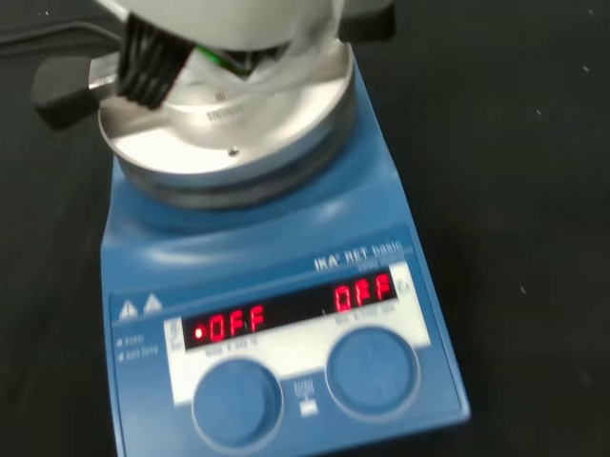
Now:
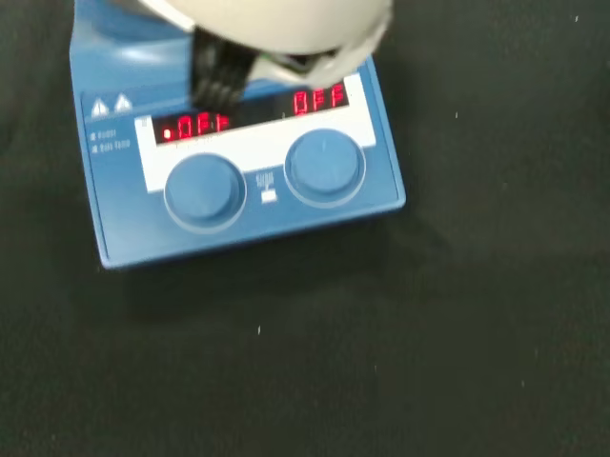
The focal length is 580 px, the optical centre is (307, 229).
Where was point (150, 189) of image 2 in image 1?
[177, 402]
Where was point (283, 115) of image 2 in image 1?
[323, 312]
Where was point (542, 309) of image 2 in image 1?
out of view
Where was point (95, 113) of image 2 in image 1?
[123, 317]
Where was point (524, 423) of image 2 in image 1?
out of view
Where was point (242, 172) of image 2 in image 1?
[278, 379]
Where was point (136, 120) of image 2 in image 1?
[165, 322]
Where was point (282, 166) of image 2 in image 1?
[323, 370]
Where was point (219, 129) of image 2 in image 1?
[254, 328]
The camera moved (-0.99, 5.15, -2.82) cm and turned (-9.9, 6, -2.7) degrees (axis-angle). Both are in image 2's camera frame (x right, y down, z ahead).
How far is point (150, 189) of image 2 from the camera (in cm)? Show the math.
In image 1: (177, 402)
Lens distortion: small
With the camera's turn undone = (177, 402) rotated by (9.9, -6, 2.7) degrees = (111, 293)
Shift in y = 293 − 189 = 104 px
Pixels from centre = 293 − 229 = 64 px
Depth = (focal length × move down − pixels from centre × move ahead) / shift = (580 × 5.15 − 64 × (-2.82)) / 104 = (2987 − (-180.48)) / 104 = 3167.48 / 104 = 30.5 cm
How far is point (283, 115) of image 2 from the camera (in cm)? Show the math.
In image 1: (323, 312)
Lens distortion: small
With the camera's turn undone = (323, 312) rotated by (9.9, -6, 2.7) degrees = (261, 210)
Shift in y = 210 − 115 = 95 px
Pixels from centre = 210 − 229 = -19 px
Depth = (focal length × move down − pixels from centre × move ahead) / shift = (580 × 5.15 − (-19) × (-2.82)) / 95 = (2987 − 53.58) / 95 = 2933.42 / 95 = 30.9 cm
